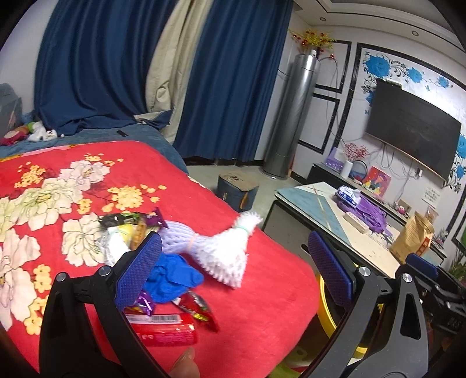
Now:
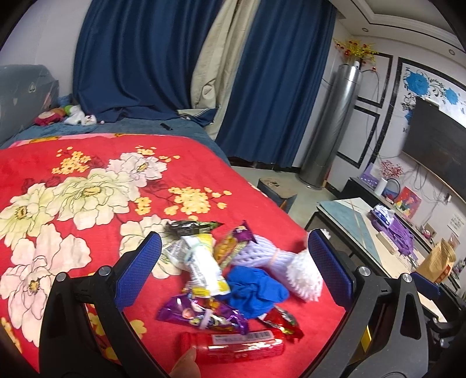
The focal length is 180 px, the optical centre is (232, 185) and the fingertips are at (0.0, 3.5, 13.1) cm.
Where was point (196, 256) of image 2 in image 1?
[109, 242]
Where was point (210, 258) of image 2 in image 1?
[121, 242]
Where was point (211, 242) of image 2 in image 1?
[131, 230]
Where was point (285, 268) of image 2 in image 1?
[196, 251]
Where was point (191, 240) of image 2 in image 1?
[111, 229]
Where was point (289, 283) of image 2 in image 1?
[202, 267]
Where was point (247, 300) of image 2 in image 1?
[158, 283]
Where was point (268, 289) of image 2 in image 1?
[178, 272]
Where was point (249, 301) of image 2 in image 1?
[159, 284]
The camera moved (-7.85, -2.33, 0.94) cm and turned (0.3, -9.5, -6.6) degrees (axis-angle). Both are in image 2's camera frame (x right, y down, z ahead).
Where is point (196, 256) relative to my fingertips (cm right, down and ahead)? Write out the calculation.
Match in image 1: (109, 242)
Lens distortion: too large to triangulate
Depth ~ 17.0 cm
Right of the camera ~ -3.7 cm
Down from the camera ~ 7.3 cm
From the fingertips = (right, down, depth) - fingertips = (-3.7, 7.3, 17.0) - (0.0, 3.5, 13.1) = (-3.7, 3.8, 3.9) cm
Would the fingertips close on that exact spot? no
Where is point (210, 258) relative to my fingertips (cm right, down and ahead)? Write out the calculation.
Match in image 1: (121, 242)
Lens distortion: too large to triangulate
Depth ~ 17.1 cm
Right of the camera ~ -2.3 cm
Down from the camera ~ 7.5 cm
From the fingertips = (right, down, depth) - fingertips = (-2.3, 7.5, 17.1) - (0.0, 3.5, 13.1) = (-2.3, 4.0, 4.0) cm
Would the fingertips close on that exact spot? no
